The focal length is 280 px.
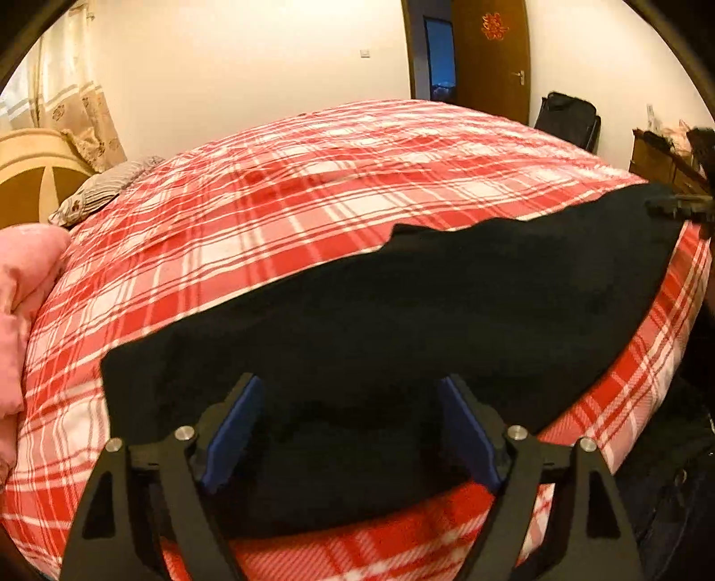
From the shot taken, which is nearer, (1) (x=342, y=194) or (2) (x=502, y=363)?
(2) (x=502, y=363)

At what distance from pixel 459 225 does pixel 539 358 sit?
0.520ft

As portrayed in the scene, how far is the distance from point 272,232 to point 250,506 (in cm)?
24.0

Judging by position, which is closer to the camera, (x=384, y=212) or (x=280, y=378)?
(x=280, y=378)

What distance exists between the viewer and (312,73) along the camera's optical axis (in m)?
1.579

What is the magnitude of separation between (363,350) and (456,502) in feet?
0.319

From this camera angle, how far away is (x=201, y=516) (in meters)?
0.039

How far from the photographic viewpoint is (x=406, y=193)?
302 mm

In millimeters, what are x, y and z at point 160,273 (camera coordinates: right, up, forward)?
(-203, 34, 243)

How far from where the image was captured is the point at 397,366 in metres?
0.129

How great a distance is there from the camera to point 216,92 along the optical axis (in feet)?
4.407

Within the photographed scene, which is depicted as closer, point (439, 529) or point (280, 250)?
point (439, 529)

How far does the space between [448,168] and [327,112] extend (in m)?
1.065

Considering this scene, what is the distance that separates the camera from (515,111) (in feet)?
5.869

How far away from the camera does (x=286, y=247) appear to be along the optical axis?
9.52 inches

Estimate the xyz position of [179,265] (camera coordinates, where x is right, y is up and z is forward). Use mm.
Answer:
(-180, 42, 248)

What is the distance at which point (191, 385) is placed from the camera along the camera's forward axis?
0.130m
